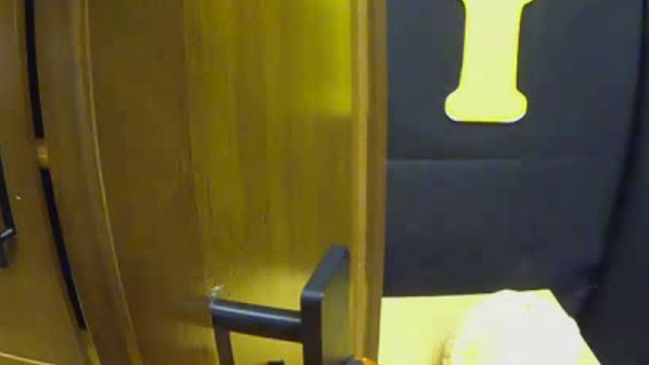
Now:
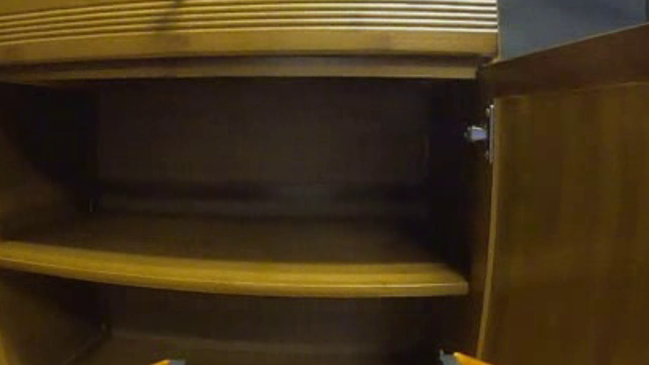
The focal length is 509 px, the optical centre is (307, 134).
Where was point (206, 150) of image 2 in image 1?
hidden
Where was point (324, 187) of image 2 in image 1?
hidden
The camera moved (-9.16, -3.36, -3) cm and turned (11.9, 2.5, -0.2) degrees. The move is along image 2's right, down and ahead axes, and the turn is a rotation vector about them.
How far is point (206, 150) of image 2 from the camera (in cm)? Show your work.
Same point in image 1: hidden, so can't triangulate
Depth by eye ≈ 49.4 cm
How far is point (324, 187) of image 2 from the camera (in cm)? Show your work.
Same point in image 1: hidden, so can't triangulate
Depth by eye ≈ 49.7 cm
